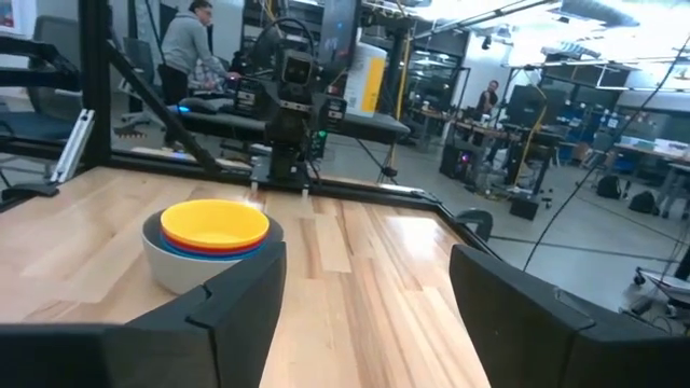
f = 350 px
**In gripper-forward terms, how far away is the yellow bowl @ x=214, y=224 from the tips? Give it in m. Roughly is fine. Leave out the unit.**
0.29

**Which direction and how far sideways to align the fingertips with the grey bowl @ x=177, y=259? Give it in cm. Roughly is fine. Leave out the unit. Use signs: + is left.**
17

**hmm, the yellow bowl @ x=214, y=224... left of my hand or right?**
left

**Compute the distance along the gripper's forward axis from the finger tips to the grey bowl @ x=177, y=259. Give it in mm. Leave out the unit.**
198

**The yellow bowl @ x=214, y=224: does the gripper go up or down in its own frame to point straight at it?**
down

